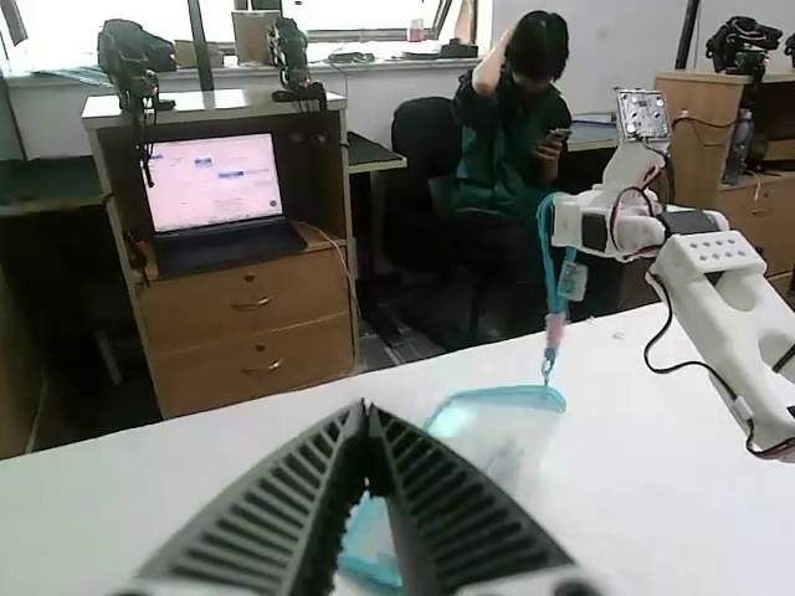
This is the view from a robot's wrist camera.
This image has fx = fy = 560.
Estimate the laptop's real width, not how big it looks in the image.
361 millimetres

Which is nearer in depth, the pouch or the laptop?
the pouch

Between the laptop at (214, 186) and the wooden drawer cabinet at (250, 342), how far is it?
451 millimetres

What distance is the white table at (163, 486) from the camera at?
544 millimetres

